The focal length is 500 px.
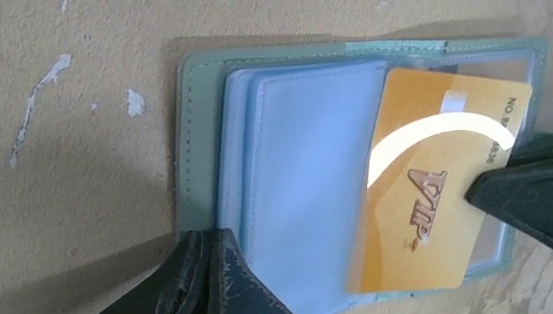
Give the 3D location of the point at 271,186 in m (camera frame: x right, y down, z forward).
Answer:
(-0.002, 0.009, 0.155)

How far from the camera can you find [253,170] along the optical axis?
0.15 meters

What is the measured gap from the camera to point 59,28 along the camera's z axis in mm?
115

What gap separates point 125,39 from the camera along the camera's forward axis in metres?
0.12

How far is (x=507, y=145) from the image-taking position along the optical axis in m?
0.19

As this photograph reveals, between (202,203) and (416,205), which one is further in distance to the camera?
(416,205)

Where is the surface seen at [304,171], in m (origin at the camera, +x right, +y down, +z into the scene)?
(0.008, 0.005, 0.160)

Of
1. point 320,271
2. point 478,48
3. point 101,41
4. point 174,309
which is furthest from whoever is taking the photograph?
point 478,48

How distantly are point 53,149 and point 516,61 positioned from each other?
0.598 ft

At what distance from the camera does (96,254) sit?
0.14 metres

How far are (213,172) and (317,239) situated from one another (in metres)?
0.05

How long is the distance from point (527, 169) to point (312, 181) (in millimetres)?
80

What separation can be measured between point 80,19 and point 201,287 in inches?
2.75

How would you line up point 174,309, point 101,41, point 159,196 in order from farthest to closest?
1. point 159,196
2. point 101,41
3. point 174,309

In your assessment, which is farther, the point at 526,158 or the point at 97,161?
the point at 526,158

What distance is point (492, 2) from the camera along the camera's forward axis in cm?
20.7

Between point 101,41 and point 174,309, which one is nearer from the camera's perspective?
point 174,309

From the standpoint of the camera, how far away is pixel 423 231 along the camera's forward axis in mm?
192

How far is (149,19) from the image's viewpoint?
12.7cm

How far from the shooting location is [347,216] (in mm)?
176

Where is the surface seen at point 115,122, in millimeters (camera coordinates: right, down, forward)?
(-42, -9, 129)

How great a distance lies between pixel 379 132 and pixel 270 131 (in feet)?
0.14

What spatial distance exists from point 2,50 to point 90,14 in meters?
0.02
